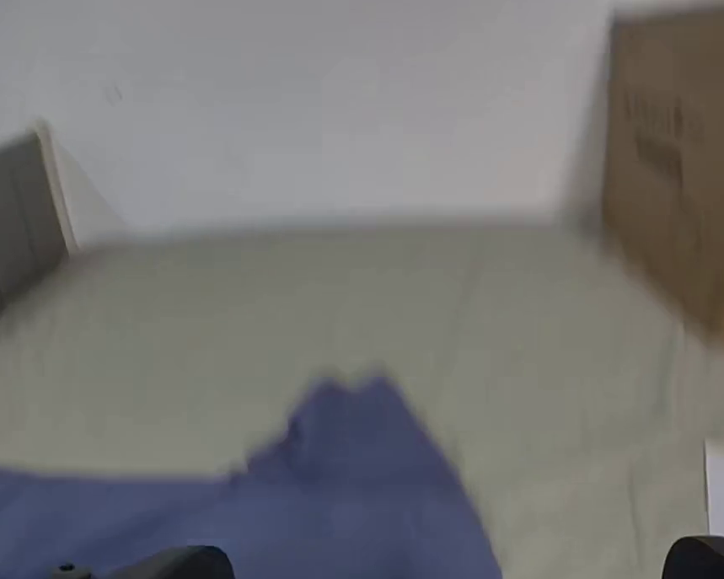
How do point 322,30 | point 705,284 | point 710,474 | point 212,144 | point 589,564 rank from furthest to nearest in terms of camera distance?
1. point 212,144
2. point 322,30
3. point 705,284
4. point 710,474
5. point 589,564

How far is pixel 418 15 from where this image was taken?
0.969 meters

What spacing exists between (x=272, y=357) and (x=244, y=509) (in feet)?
0.968

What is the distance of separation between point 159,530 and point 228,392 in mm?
242

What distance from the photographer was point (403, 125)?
107.6 cm

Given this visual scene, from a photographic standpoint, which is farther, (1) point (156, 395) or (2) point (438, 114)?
(2) point (438, 114)

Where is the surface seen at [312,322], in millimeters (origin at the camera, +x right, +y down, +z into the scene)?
(-85, 55, 814)

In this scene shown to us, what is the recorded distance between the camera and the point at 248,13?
39.84 inches

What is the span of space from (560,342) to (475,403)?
0.210 meters

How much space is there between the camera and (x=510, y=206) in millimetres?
1115

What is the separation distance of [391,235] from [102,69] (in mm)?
906

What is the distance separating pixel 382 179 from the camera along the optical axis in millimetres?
1137

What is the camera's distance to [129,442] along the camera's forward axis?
55.7cm

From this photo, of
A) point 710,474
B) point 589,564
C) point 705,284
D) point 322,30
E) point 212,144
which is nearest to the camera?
point 589,564

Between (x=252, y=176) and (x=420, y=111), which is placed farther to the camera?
(x=252, y=176)

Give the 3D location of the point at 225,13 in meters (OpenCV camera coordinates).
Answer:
(-0.350, -0.652, 1.017)

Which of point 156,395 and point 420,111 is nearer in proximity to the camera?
point 156,395

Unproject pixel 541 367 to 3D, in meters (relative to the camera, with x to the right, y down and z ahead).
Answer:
(0.253, 0.110, 0.641)

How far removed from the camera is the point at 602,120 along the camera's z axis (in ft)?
3.244

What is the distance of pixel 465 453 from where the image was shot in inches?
19.79

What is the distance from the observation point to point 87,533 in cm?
41.8

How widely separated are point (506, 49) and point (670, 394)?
0.816m

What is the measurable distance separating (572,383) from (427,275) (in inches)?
17.13
